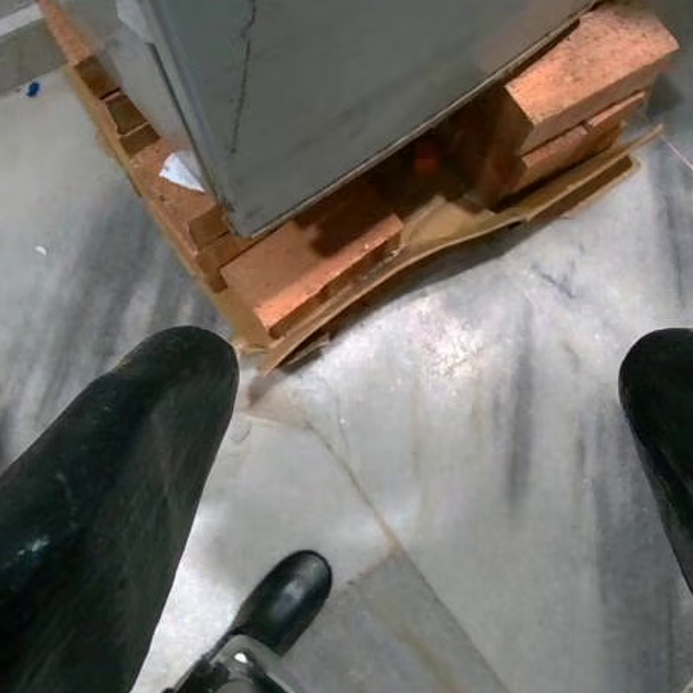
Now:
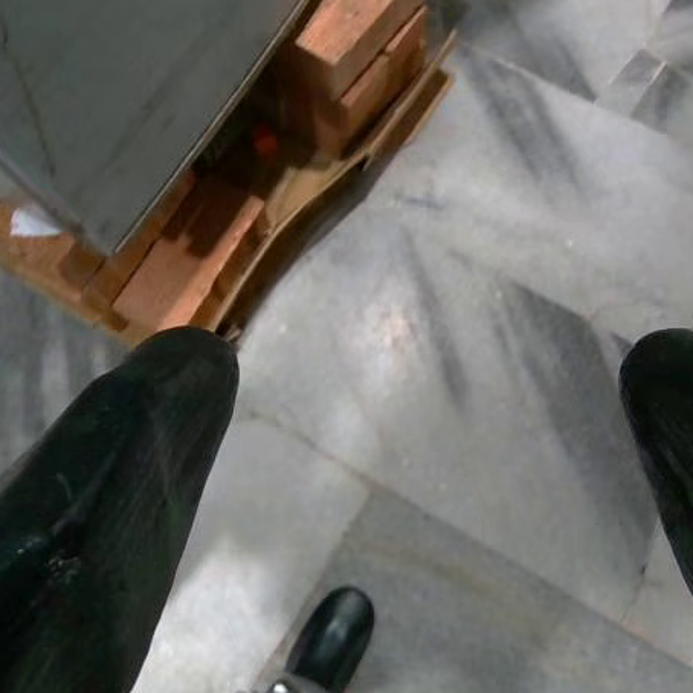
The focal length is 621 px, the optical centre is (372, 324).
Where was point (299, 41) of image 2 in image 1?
[508, 88]
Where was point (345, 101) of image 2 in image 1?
[526, 160]
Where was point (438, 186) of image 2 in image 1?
[579, 273]
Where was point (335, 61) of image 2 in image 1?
[537, 121]
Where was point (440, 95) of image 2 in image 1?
[617, 180]
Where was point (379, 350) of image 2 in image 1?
[455, 414]
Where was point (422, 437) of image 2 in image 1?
[462, 519]
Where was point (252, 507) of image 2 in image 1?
[273, 517]
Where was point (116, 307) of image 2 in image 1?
[223, 272]
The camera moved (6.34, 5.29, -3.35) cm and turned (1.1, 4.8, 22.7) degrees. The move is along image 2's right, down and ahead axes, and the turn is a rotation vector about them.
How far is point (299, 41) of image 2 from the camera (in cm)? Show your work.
Match in image 1: (508, 88)
Lens distortion: small
With the camera's turn undone = (508, 88) rotated by (-1.1, -4.8, -22.7) degrees = (358, 80)
Shift in x = 358 - 299 = 59 px
Pixels from centre = 358 - 372 = -14 px
Depth = (focal length * move right - pixels from centre * move ahead) / shift = (621 * 6.34 - (-14) * (-3.35)) / 59 = (3937.14 - 46.9) / 59 = 3890.24 / 59 = 65.9 cm
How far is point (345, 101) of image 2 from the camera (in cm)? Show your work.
Match in image 1: (526, 160)
Lens distortion: small
With the camera's turn undone = (526, 160) rotated by (-1.1, -4.8, -22.7) degrees = (401, 139)
Shift in x = 401 - 345 = 56 px
Pixels from centre = 401 - 372 = 29 px
Depth = (focal length * move right - pixels from centre * move ahead) / shift = (621 * 6.34 - 29 * (-3.35)) / 56 = (3937.14 - (-97.15)) / 56 = 4034.29 / 56 = 72.0 cm
